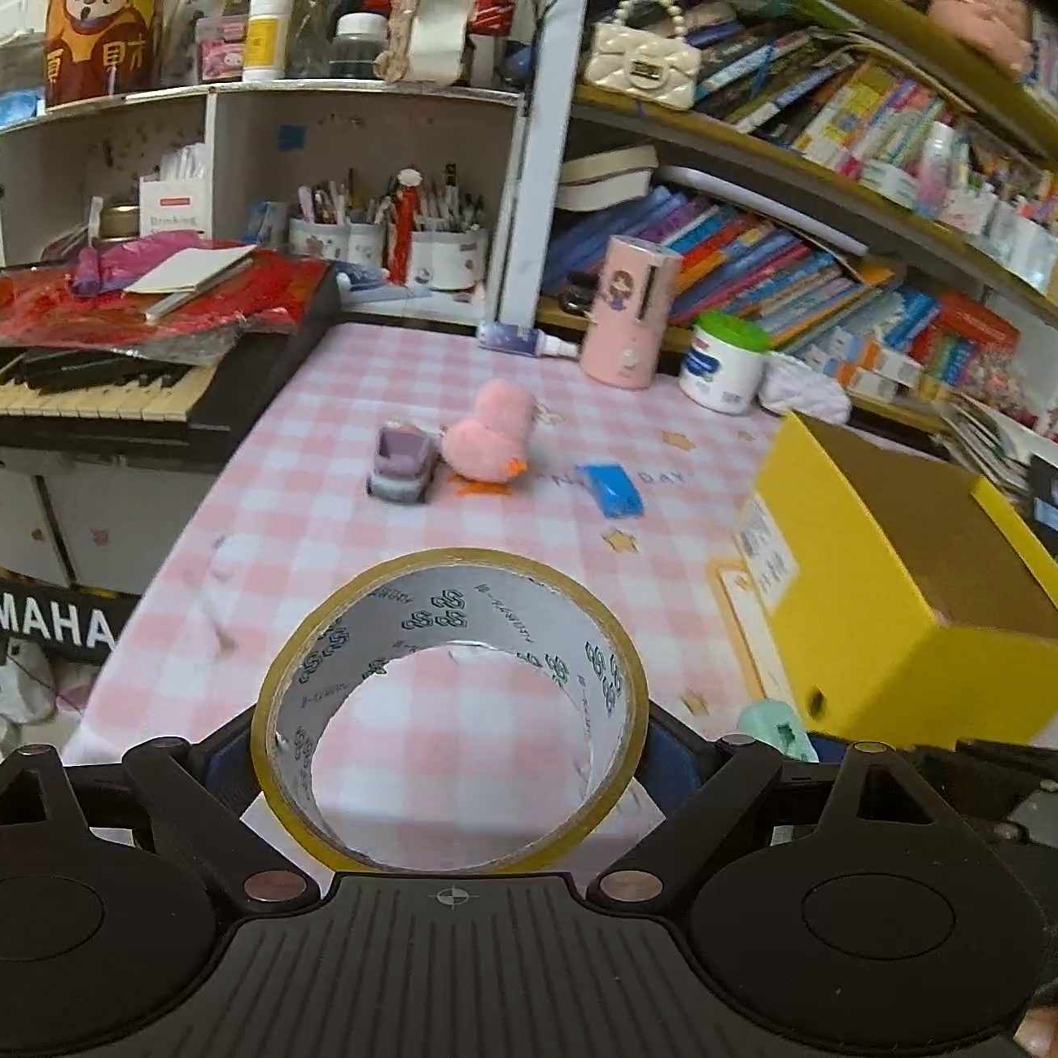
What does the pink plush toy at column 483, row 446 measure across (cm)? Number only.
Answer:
5.3
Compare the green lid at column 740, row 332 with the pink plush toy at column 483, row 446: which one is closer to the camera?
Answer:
pink plush toy
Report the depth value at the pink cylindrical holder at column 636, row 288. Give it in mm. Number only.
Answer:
571
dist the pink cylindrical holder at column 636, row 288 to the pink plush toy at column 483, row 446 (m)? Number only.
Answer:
0.309
